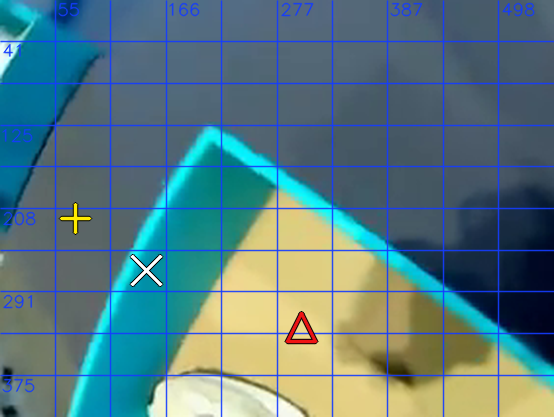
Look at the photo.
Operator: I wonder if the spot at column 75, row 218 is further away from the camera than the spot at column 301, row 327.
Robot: Yep.
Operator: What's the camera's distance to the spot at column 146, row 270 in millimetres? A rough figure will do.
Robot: The camera's distance to the spot at column 146, row 270 comes out to 308 mm.
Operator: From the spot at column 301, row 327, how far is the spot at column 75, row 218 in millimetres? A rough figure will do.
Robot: The actual distance between the spot at column 301, row 327 and the spot at column 75, row 218 is close to 354 mm.
